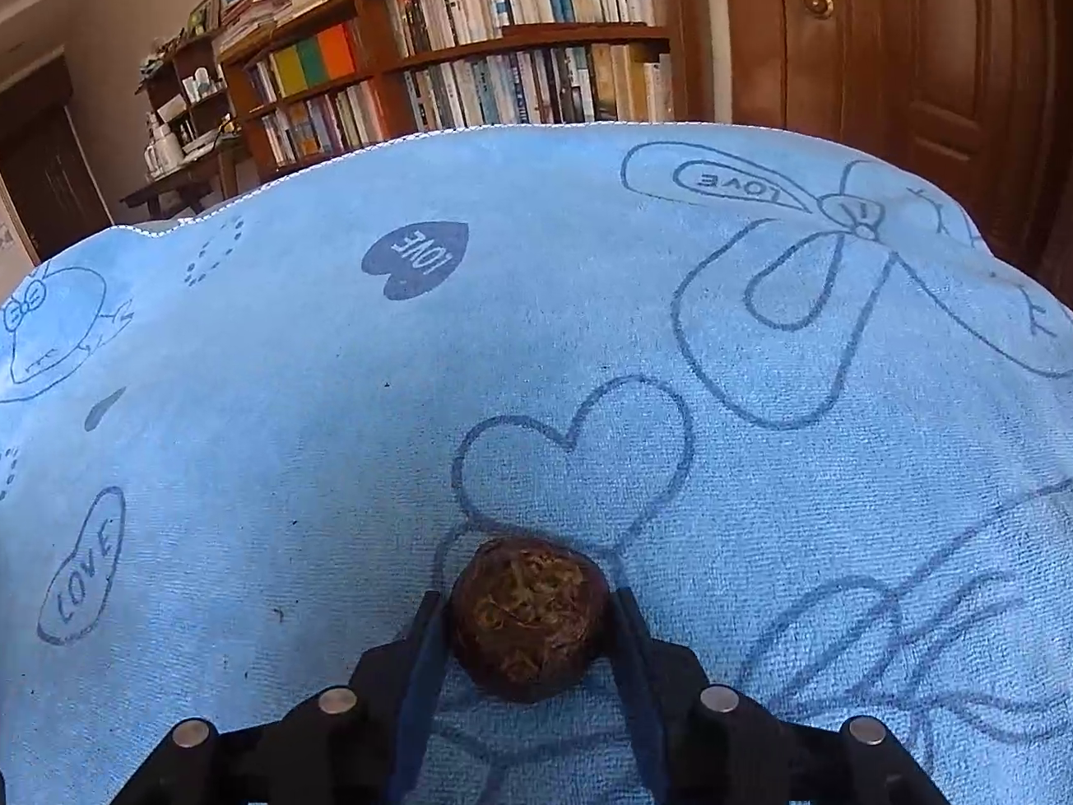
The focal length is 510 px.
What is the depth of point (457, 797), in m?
0.102
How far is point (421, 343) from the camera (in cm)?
20.1
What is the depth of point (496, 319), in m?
0.203
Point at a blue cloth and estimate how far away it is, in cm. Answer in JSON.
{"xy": [749, 364], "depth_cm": 16.7}
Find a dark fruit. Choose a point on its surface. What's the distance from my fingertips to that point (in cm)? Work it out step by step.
Where the fingertips would meet: at (532, 614), depth ≈ 12.9 cm
Dark fruit: at (530, 598), depth ≈ 11.1 cm
Forward = object depth - fingertip depth = 11.1 - 12.9 = -1.8 cm
Right of the fingertips ≈ -0.1 cm
Down from the fingertips ≈ -0.9 cm
Straight-line distance = sqrt(forward^2 + right^2 + down^2) = sqrt((-1.8)^2 + (-0.1)^2 + (-0.9)^2) = 2.0 cm
